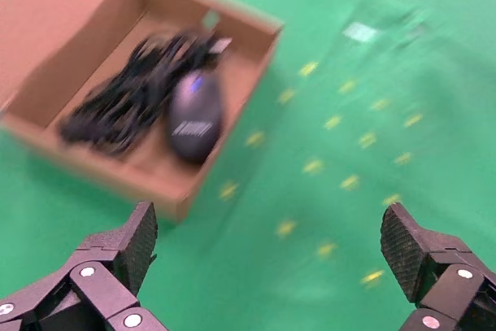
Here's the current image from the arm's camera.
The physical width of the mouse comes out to five centimetres.
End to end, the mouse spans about nine centimetres.
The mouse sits thirty-three centimetres from the camera.
